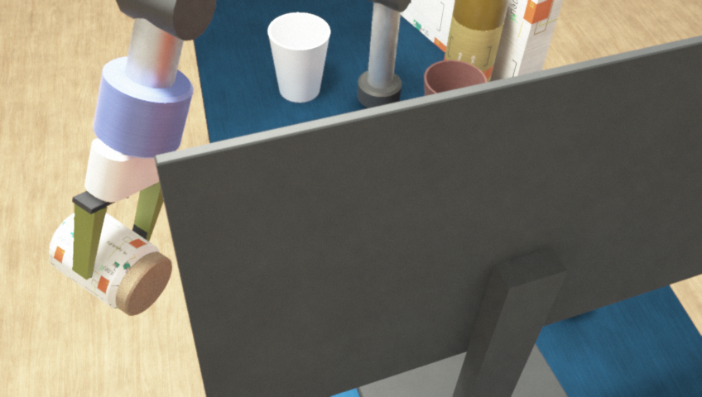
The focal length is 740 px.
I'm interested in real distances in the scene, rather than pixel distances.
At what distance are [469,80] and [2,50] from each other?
1700 millimetres

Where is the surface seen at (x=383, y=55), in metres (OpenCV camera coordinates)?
(0.048, -0.210, 1.082)

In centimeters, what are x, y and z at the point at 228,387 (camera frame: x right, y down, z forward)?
(-10.0, 15.3, 59.5)

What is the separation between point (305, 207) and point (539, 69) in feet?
2.552

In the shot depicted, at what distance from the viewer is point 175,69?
595mm

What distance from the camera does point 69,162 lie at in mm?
1936

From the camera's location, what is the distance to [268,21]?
129.0cm

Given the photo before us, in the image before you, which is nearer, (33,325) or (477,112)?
(477,112)

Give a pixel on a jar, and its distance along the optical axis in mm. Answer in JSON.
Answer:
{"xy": [117, 266], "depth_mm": 666}

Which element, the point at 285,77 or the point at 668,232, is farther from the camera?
the point at 285,77

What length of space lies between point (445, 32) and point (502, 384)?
67.6cm

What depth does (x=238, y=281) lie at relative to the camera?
0.496 m

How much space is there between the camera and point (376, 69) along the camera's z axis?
1104mm

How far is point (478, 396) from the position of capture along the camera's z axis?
738 millimetres

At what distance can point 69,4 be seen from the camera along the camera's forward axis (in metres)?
2.406

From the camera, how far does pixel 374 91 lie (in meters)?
1.124

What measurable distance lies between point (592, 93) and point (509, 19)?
0.631 meters

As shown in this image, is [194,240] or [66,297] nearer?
[194,240]

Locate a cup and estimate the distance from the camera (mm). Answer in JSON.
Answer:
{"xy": [299, 62], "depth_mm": 1081}
